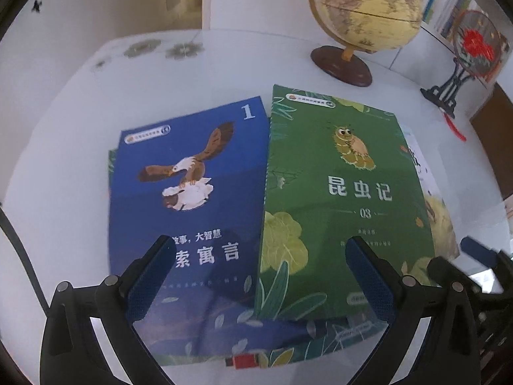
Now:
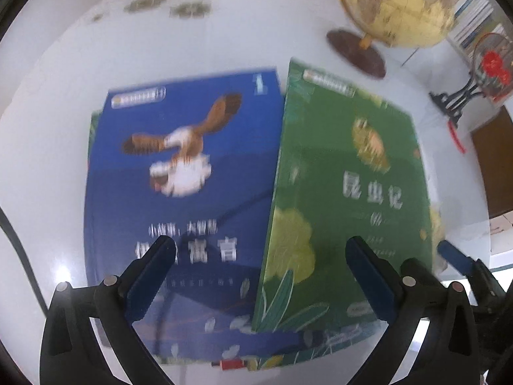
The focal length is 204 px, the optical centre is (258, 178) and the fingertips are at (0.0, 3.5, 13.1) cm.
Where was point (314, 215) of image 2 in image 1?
[303, 215]
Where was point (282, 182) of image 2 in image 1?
[271, 190]
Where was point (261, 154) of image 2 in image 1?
[253, 170]
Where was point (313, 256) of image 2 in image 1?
[306, 250]
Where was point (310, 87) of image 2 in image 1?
[292, 106]
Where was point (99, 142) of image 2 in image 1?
[117, 175]
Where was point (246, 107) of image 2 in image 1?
[238, 133]
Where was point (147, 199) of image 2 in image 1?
[162, 217]
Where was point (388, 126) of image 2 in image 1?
[371, 128]
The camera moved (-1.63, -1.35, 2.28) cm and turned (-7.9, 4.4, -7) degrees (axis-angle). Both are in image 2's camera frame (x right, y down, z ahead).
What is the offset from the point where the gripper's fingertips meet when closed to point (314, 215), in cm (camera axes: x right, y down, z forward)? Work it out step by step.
Match in image 1: (303, 215)
Lens distortion: small
Without the rotation = (303, 215) rotated by (7.9, -4.4, 7) degrees = (283, 190)
Disparity in x = 283 - 314 = -31 px
Pixels from centre = 283 - 258 = 25 px
Depth = (focal length * move right - pixels from centre * move ahead) / disparity = (204 * (-1.63) - 25 * 2.28) / (-31) = (-332.52 - 57) / (-31) = -389.52 / (-31) = 12.6 cm
Right of the camera ~ 3.6 cm
Down from the camera ~ 2.4 cm
From the fingertips = (right, down, depth) - fingertips = (3.6, 2.4, 12.6) - (0.0, 3.5, 13.1) = (3.6, -1.1, -0.5) cm
Would closing now pinch that exact spot? maybe
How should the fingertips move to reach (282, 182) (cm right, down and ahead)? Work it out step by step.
Match in image 1: (271, 190)
Lens distortion: small
Without the rotation = (271, 190) rotated by (7.9, -4.4, 7) degrees = (255, 162)
Disparity in x = 255 - 282 = -27 px
Pixels from centre = 255 - 258 = -3 px
Depth = (focal length * move right - pixels from centre * move ahead) / disparity = (204 * (-1.63) - (-3) * 2.28) / (-27) = (-332.52 - (-6.84)) / (-27) = -325.68 / (-27) = 12.1 cm
Right of the camera = (x - centre x) * depth / focal length = (282 - 258) * 12.1 / 204 = 1.4 cm
Down from the camera = (y - centre y) * depth / focal length = (182 - 178) * 12.1 / 204 = 0.2 cm
From the fingertips = (right, down, depth) - fingertips = (1.4, 0.2, 12.1) - (0.0, 3.5, 13.1) = (1.4, -3.3, -1.0) cm
Would closing now pinch that exact spot? no
